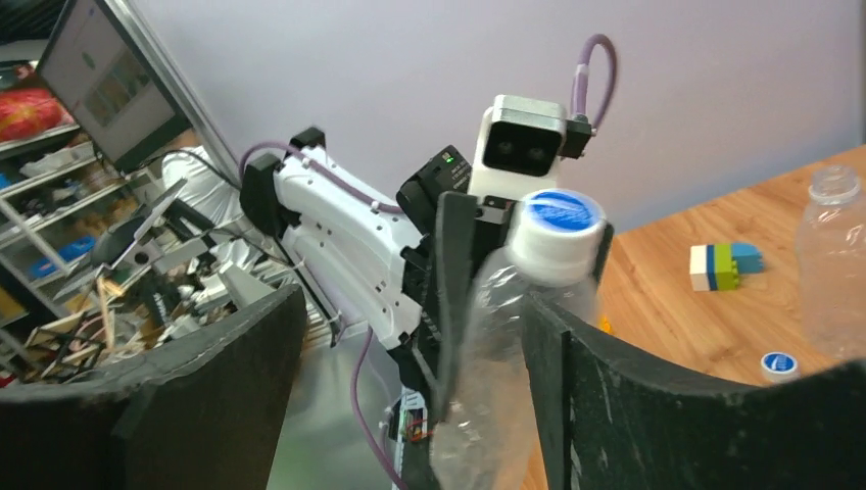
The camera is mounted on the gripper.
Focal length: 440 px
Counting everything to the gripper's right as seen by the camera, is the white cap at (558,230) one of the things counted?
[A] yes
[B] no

[A] yes

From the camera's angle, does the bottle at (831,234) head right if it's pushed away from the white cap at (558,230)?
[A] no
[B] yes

[B] yes

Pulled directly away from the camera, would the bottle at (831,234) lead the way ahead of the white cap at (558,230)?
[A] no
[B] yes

[B] yes

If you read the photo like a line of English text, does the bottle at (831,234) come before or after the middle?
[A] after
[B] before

[A] after

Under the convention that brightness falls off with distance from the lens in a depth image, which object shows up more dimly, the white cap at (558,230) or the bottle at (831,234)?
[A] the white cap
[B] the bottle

[B] the bottle

